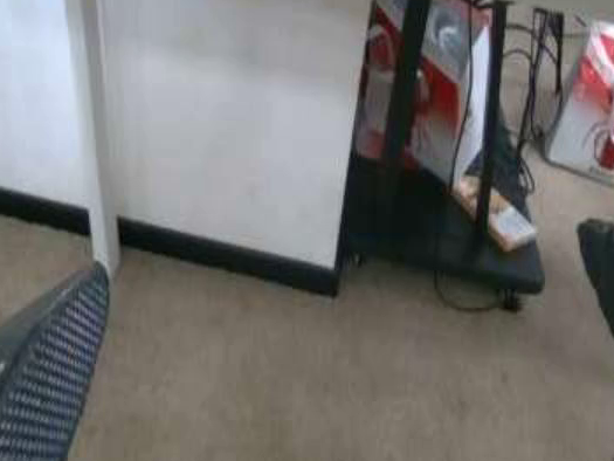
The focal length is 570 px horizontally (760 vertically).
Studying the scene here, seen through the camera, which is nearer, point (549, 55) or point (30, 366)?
point (30, 366)

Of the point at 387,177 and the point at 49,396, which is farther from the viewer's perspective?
the point at 387,177

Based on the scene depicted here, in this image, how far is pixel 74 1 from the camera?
787mm

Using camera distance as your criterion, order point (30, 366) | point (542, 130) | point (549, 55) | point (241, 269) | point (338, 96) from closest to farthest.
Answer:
point (30, 366) < point (338, 96) < point (241, 269) < point (542, 130) < point (549, 55)

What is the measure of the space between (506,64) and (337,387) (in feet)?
4.33

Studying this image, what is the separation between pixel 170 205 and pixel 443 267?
1.734 ft

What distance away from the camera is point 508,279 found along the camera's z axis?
110.1 cm

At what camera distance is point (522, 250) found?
1150 mm

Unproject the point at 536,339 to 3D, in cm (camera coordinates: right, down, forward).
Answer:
(44.0, 15.7, 109.9)

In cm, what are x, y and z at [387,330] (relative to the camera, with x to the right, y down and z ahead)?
(15.1, 13.9, 105.9)

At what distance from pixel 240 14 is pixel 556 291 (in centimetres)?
78.6

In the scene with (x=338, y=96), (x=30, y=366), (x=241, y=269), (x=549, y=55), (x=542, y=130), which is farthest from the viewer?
(x=549, y=55)

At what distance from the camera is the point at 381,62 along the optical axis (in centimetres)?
109.1

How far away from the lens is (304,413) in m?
0.91

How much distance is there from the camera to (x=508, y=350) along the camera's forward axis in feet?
3.51

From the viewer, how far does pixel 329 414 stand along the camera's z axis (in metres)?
0.92

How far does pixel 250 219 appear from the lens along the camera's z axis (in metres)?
1.05

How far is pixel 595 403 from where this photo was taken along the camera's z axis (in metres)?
1.02

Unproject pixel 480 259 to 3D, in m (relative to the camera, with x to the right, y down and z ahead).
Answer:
(0.340, 0.043, 1.119)

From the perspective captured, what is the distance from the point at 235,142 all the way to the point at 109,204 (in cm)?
23.8

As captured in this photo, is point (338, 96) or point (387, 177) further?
point (387, 177)

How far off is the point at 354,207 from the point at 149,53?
46.8cm

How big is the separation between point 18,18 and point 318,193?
554mm
